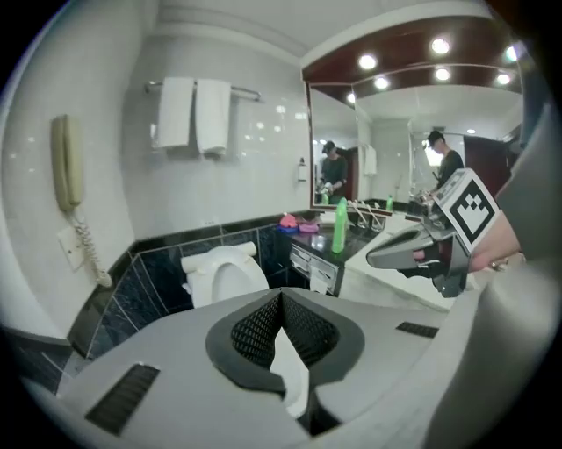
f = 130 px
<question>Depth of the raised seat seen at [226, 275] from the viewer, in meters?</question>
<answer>0.560</answer>
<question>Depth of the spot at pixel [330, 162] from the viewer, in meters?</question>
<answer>1.043</answer>
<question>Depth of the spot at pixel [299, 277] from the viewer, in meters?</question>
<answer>1.209</answer>
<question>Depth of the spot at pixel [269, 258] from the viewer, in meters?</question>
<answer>0.953</answer>
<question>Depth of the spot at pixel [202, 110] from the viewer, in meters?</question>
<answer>0.443</answer>
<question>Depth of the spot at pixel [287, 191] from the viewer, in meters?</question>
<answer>0.920</answer>
